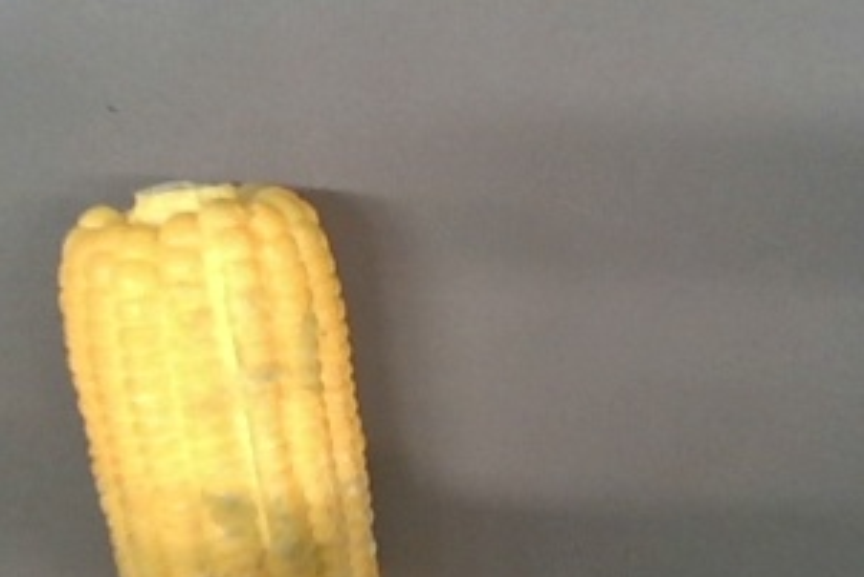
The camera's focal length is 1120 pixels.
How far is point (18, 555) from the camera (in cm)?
25.3
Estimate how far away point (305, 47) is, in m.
0.217
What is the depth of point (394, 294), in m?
0.230
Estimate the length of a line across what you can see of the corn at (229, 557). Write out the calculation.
Actual size ≈ 4.7 cm
Endpoints: (120, 576), (372, 534)
Apparent size = √((372 − 120)² + (576 − 534)²) = 255 px
